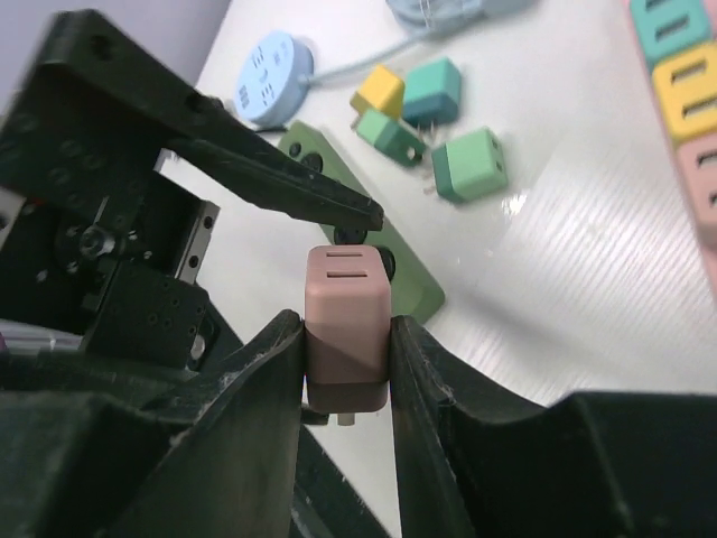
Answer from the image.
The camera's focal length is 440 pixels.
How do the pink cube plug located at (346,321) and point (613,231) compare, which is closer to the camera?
the pink cube plug located at (346,321)

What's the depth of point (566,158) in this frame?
29.2 centimeters

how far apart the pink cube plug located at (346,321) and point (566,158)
23.4 centimeters

